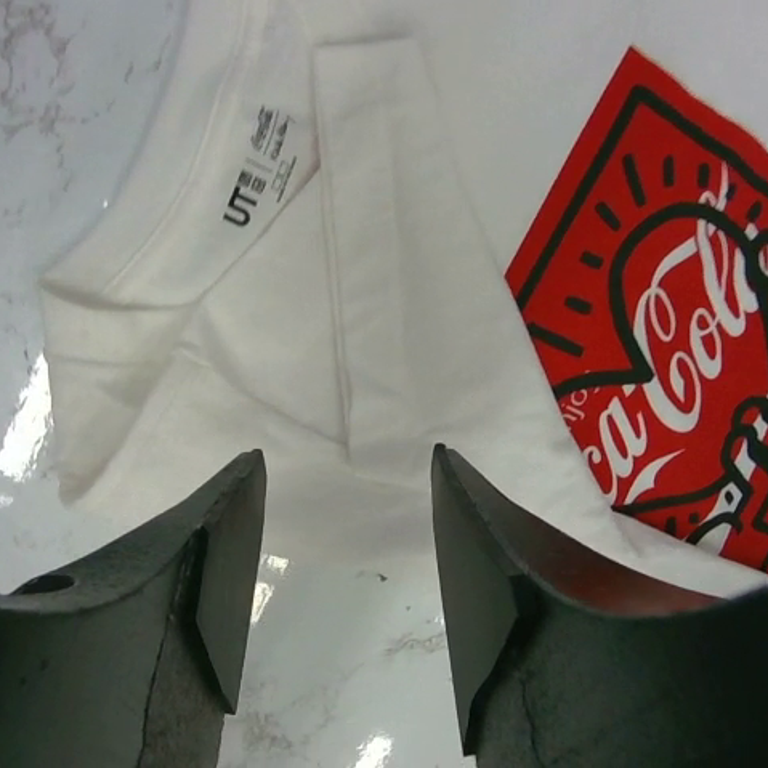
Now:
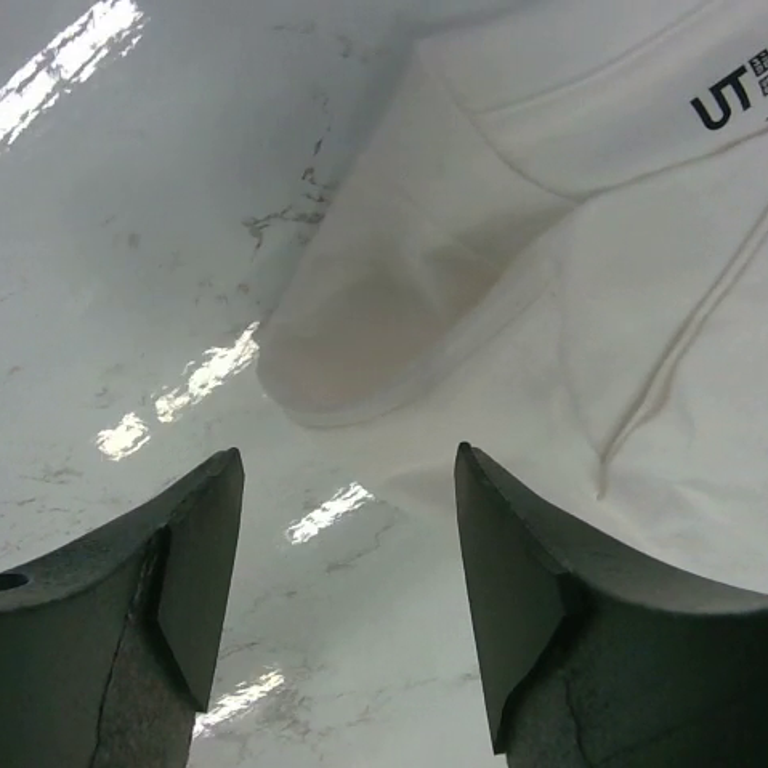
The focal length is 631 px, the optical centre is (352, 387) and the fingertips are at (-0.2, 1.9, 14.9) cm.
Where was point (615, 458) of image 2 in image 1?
[351, 440]
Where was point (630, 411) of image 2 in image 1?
[336, 403]
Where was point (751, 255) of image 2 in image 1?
[340, 273]
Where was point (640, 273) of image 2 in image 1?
[271, 319]
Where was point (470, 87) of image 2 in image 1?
[87, 280]
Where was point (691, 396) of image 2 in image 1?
[375, 374]
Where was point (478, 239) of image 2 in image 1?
[141, 360]
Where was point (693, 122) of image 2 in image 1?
[231, 227]
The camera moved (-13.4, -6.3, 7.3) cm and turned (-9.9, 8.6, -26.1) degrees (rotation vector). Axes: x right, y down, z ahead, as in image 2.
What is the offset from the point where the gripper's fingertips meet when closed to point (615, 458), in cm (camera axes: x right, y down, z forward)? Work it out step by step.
Match in image 1: (351, 440)
Lens distortion: small
Without the rotation = (351, 440) rotated by (9.9, -8.6, 26.1) degrees = (260, 307)
Disparity in x = 260 − 615 = -355 px
Pixels from centre = 260 − 352 = -92 px
Depth = (focal length × move right − pixels from centre × move ahead) / disparity = (631 × (-13.4) − (-92) × 7.3) / (-355) = (-8455.4 − (-671.6)) / (-355) = -7783.8 / (-355) = 21.9 cm
Right of the camera = (x − centre x) × depth / focal length = (615 − 352) × 21.9 / 631 = 9.1 cm
Down from the camera = (y − centre y) × depth / focal length = (458 − 387) × 21.9 / 631 = 2.5 cm
Offset = (right, down, depth) − fingertips = (9.1, 2.5, 21.9) − (-0.2, 1.9, 14.9) = (9.3, 0.6, 7.0) cm
Would closing now pinch that exact spot? no
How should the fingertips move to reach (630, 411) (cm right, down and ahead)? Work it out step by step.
Match in image 1: (336, 403)
Lens distortion: small
Without the rotation = (336, 403) rotated by (9.9, -8.6, 26.1) degrees = (262, 266)
Disparity in x = 262 − 630 = -368 px
Pixels from centre = 262 − 352 = -90 px
Depth = (focal length × move right − pixels from centre × move ahead) / disparity = (631 × (-13.4) − (-90) × 7.3) / (-368) = (-8455.4 − (-657)) / (-368) = -7798.4 / (-368) = 21.2 cm
Right of the camera = (x − centre x) × depth / focal length = (630 − 352) × 21.2 / 631 = 9.3 cm
Down from the camera = (y − centre y) × depth / focal length = (411 − 387) × 21.2 / 631 = 0.8 cm
Offset = (right, down, depth) − fingertips = (9.3, 0.8, 21.2) − (-0.2, 1.9, 14.9) = (9.5, -1.1, 6.3) cm
Would closing now pinch that exact spot? no
